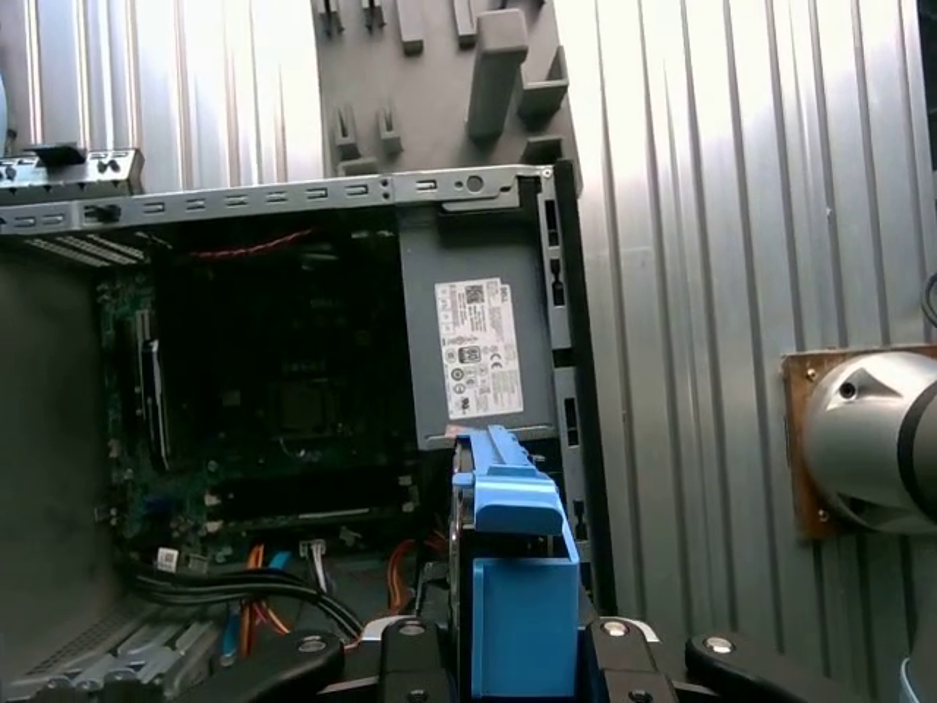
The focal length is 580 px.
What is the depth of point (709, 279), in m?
0.501
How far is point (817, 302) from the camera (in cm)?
50.4
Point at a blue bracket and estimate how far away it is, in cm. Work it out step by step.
Location: (524, 599)
Endpoints: (473, 566), (578, 557)
Span in the image = √((578 - 473)² + (566 - 557)²) = 105 px
Actual span ≈ 2.1 cm
Distance from the camera = focal length · actual span / span in the image = 580 · 2.1 / 105 = 11.6 cm
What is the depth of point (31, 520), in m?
0.369
